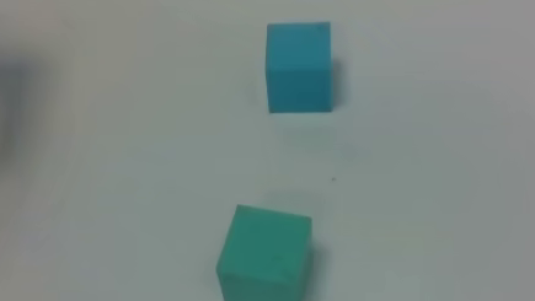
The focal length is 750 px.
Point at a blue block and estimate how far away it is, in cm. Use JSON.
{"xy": [299, 71], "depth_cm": 45.1}
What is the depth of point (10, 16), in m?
0.554
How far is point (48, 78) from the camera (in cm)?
51.3
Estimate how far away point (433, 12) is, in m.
0.537
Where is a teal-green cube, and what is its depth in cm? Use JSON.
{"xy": [263, 267], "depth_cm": 36.2}
